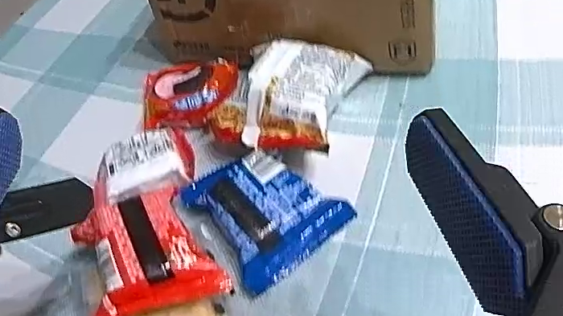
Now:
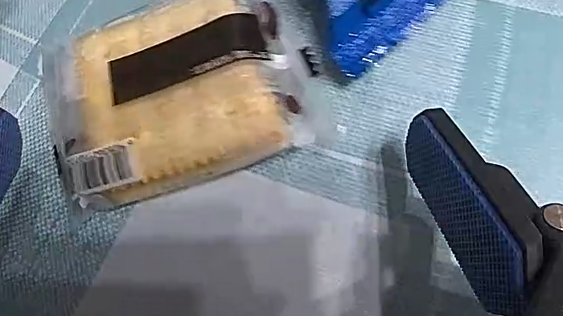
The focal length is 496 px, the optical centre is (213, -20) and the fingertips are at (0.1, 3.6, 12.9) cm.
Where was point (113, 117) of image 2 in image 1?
[115, 312]
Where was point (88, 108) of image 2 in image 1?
[101, 306]
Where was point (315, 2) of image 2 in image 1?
[235, 251]
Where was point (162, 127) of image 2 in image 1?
out of view
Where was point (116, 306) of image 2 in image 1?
out of view
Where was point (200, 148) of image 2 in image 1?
out of view
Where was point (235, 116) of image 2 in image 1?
[185, 313]
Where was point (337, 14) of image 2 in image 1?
[246, 261]
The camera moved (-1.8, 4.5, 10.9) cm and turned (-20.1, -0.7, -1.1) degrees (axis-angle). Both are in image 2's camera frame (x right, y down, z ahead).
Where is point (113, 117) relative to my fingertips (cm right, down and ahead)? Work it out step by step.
In image 1: (115, 312)
Lens distortion: too large to triangulate
Estimated depth ≈ 13.8 cm
Right of the camera ≈ -2.9 cm
Down from the camera ≈ 4.0 cm
From the fingertips = (right, down, depth) − fingertips = (-2.9, 4.0, 13.8) − (0.1, 3.6, 12.9) = (-3.0, 0.4, 0.9) cm
Is that point where the fingertips would close? maybe
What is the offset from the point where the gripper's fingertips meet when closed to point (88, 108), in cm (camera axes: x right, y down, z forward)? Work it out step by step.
In image 1: (101, 306)
Lens distortion: too large to triangulate
Estimated depth ≈ 14.3 cm
Right of the camera ≈ -3.8 cm
Down from the camera ≈ 3.9 cm
From the fingertips = (right, down, depth) − fingertips = (-3.8, 3.9, 14.3) − (0.1, 3.6, 12.9) = (-3.9, 0.3, 1.4) cm
Is that point where the fingertips would close? maybe
